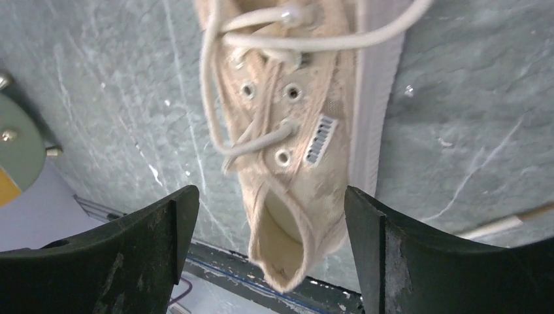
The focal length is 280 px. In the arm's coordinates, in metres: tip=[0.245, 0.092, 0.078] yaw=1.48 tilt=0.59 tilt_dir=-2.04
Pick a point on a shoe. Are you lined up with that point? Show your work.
Shoe: at (279, 45)
Where the gripper would land: (271, 191)
Error right in the image ≈ -0.001 m
Error up in the image ≈ 0.071 m
Image right, in the arm's axes = (cos(yaw), sin(yaw)) = (cos(1.48), sin(1.48)) = (0.091, 0.996)
Image up, in the arm's axes = (-sin(yaw), cos(yaw)) = (-0.996, 0.091)
Move = error right · image right + error up · image up = -0.001 · (0.091, 0.996) + 0.071 · (-0.996, 0.091) = (-0.071, 0.005) m
New position = tip + move = (0.245, 0.092) + (-0.071, 0.005) = (0.174, 0.097) m
Distance to move = √((-0.071)² + 0.005²) = 0.071 m
Lined up (within 0.02 m)? 0.071 ≥ 0.02, so no
